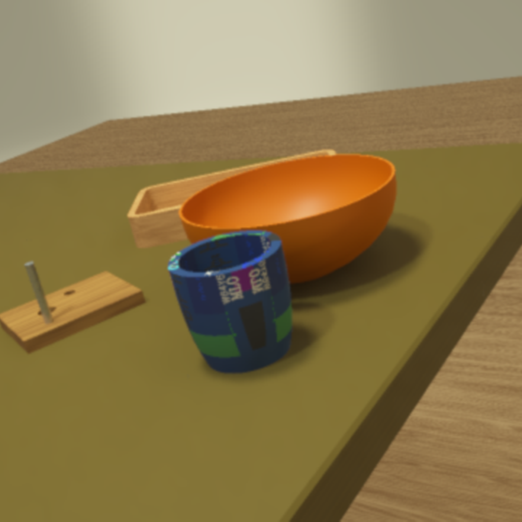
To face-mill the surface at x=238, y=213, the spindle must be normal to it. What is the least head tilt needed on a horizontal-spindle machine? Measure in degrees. 29
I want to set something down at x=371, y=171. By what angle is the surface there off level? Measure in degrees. 83
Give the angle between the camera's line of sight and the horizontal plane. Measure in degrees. 21
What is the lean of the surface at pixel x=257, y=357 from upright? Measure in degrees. 15
